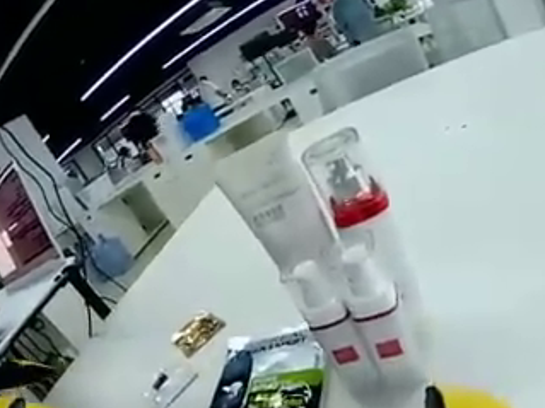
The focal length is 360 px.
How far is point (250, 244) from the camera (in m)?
0.586
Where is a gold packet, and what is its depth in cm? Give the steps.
Pixel: (195, 332)
Opposite edges: (178, 349), (215, 315)
Size in pixels = sqrt((215 - 178)^2 + (349 - 315)^2) = 50 px
True size ≈ 6.4 cm
Depth = focal length * true size / size in pixels = 360 * 6.4 / 50 = 46.1 cm
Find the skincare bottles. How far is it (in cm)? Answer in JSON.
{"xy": [376, 321], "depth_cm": 18.6}
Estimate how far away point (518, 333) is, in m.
0.180
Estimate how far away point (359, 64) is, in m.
1.091
